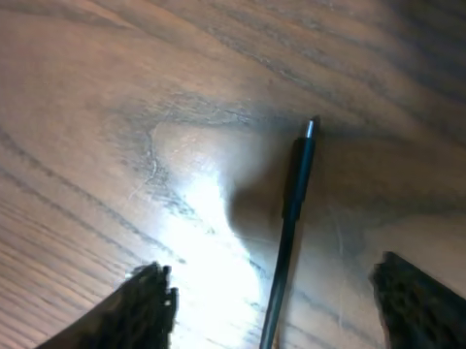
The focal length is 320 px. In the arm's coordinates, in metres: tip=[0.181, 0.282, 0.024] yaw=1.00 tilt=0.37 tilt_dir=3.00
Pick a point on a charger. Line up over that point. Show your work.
Charger: at (296, 174)
Where the gripper would land: (275, 249)
Gap right in the picture ≈ 0.008 m
Gap up in the picture ≈ 0.031 m
Picture right, in the arm's axes = (cos(yaw), sin(yaw)) = (cos(1.00), sin(1.00)) = (0.540, 0.841)
Picture up, in the arm's axes = (-sin(yaw), cos(yaw)) = (-0.841, 0.540)
Move = gap right × picture right + gap up × picture up = 0.008 × (0.540, 0.841) + 0.031 × (-0.841, 0.540) = (-0.022, 0.023) m
Target = tip + move = (0.181, 0.282) + (-0.022, 0.023) = (0.159, 0.305) m
Distance to move = √((-0.022)² + 0.023²) = 0.032 m
Lined up already (within 0.02 m)? 0.032 ≥ 0.02, so no
